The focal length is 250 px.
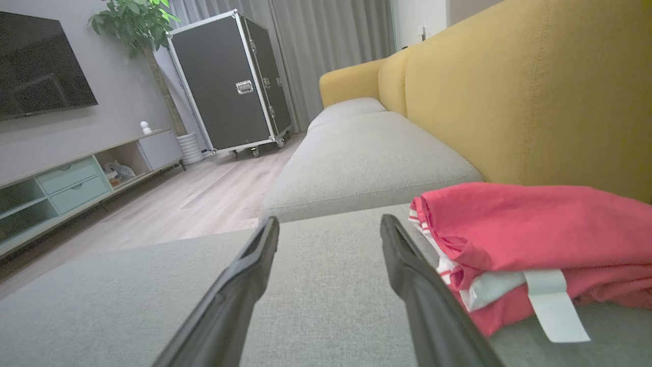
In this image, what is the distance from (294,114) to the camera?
11.593 feet

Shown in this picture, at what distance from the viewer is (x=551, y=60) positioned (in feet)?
1.309

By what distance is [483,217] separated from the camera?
0.234 meters

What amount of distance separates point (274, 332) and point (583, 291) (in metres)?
0.241

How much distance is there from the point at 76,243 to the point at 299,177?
1.854 metres

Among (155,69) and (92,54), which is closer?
(92,54)

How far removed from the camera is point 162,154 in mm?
2564

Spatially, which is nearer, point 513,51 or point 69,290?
point 69,290

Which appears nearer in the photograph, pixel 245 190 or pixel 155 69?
pixel 245 190

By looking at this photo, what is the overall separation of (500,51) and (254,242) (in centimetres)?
61.9

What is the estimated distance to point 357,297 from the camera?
0.792 feet

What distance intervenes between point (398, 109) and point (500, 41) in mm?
1156

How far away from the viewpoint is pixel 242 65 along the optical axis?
7.604ft

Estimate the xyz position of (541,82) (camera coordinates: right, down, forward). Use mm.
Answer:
(372, -209, 419)

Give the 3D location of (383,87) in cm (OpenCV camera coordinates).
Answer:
(49.1, -100.5, 215.8)

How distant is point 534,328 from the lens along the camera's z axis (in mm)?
182

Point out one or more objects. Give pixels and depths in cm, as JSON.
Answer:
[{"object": "yellow backrest", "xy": [535, 92], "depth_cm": 42.9}]

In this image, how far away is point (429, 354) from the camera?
0.063 metres
